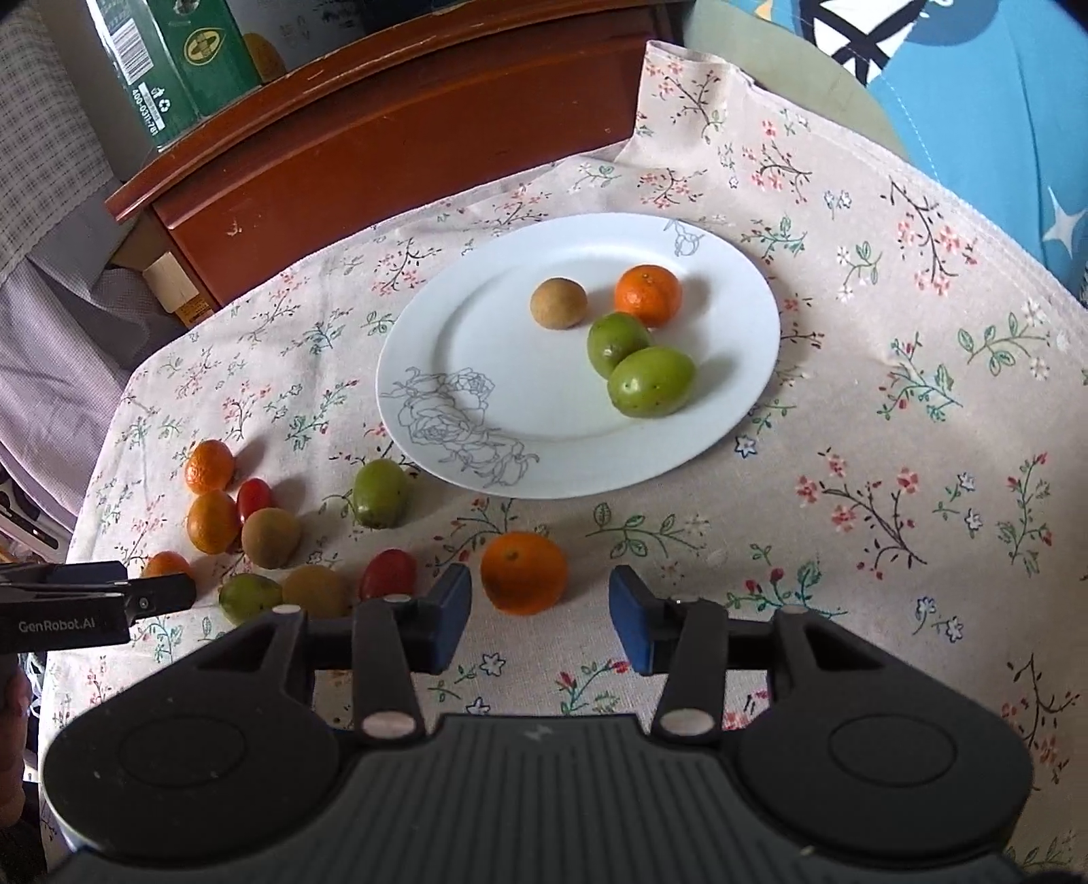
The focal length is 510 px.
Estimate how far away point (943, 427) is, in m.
0.17
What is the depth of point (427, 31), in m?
0.25
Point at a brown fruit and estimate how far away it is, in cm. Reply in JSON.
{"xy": [270, 532], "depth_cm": 21.1}
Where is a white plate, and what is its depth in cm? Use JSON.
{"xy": [493, 400], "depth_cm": 24.2}
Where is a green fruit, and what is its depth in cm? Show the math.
Pixel: (651, 381)
Edges: (608, 381), (693, 381)
Size in the image = 693 - 608 = 85 px
Real size ≈ 3.4 cm
Depth = focal length · real size / size in the image = 510 · 3.4 / 85 = 20.4 cm
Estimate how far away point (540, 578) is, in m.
0.17
